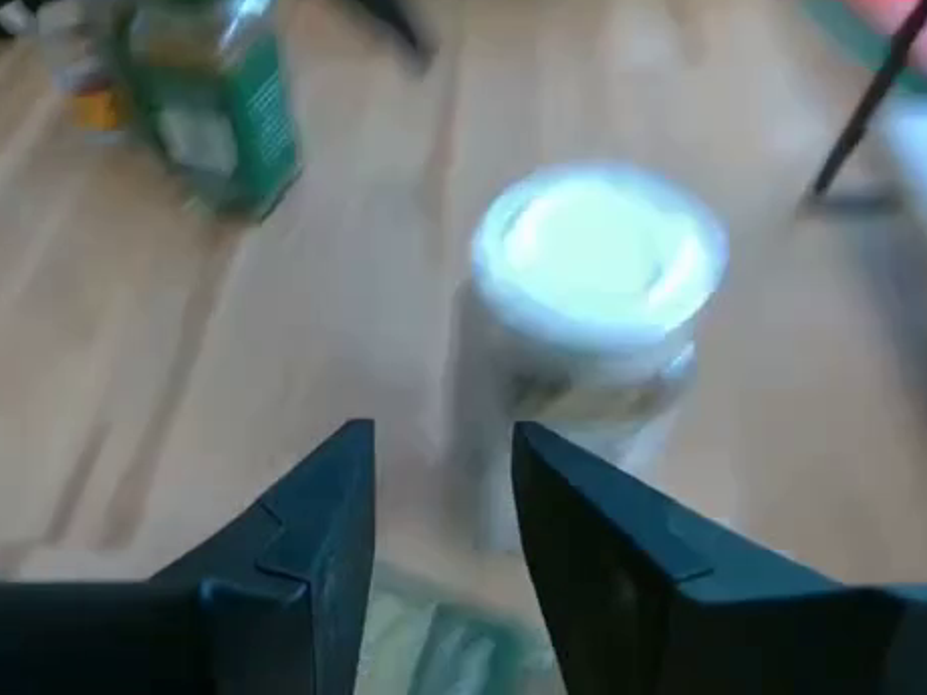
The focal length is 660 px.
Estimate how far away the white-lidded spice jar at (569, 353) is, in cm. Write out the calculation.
True span: about 3.9 cm
Edges: (487, 359), (694, 345)
Span in the image = sqrt((694 - 487)^2 + (359 - 345)^2) = 207 px
Distance = focal length * true span / span in the image = 660 * 3.9 / 207 = 12.4 cm
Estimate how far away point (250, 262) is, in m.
0.28
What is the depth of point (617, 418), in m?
0.13
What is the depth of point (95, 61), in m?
0.29
